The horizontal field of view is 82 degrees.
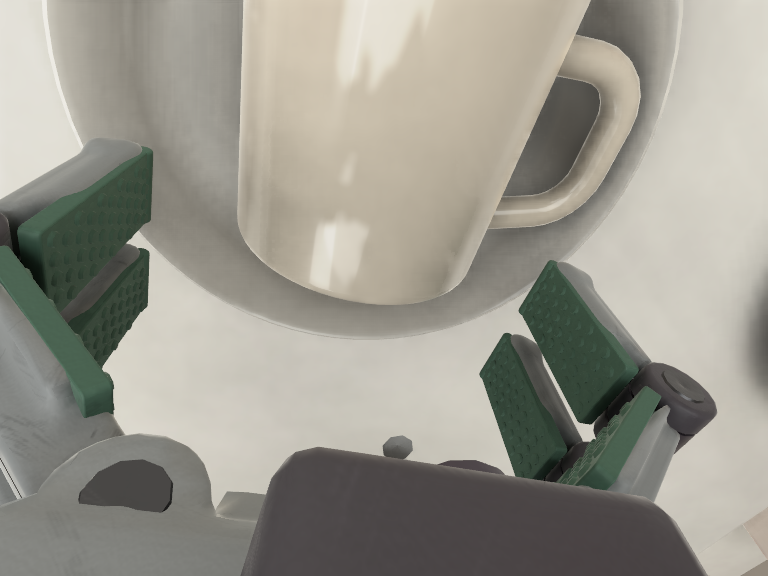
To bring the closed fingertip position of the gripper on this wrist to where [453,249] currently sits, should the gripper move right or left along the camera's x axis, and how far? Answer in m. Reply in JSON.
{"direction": "right", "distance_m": 0.030}

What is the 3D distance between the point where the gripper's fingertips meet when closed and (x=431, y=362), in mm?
136

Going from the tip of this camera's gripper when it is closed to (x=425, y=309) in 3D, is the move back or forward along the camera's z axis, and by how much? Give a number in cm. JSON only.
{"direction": "forward", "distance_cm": 5.1}

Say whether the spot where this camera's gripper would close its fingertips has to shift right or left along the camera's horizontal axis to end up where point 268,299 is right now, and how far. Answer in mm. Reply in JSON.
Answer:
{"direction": "left", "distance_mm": 35}

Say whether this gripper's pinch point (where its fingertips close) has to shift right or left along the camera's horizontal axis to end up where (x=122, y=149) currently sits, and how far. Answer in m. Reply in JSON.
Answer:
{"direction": "left", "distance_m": 0.049}

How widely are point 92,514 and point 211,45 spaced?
15.3cm

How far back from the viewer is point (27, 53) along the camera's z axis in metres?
0.159

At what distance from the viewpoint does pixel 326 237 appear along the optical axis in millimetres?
111

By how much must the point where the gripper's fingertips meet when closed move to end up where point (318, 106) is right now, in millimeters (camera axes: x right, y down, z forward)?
(-3, -37, -41)

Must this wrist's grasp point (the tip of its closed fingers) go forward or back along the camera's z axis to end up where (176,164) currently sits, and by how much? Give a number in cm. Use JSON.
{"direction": "forward", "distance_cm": 2.7}

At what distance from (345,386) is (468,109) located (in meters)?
0.201

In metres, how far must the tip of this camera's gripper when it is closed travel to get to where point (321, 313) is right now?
0.053

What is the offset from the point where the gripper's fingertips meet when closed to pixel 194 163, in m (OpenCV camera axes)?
(-0.060, -0.045, 0.031)

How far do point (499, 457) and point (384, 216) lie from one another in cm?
26.2

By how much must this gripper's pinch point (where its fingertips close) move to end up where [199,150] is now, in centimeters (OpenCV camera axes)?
(-5.8, -4.9, 3.0)

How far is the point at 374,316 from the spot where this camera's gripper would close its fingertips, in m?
0.054

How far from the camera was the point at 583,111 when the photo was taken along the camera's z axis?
0.158 meters

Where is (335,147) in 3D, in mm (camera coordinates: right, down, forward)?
(-11, -31, 98)

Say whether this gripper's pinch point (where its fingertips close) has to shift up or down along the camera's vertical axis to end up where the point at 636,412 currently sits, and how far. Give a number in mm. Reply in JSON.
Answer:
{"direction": "down", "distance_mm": 26}

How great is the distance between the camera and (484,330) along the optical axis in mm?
246
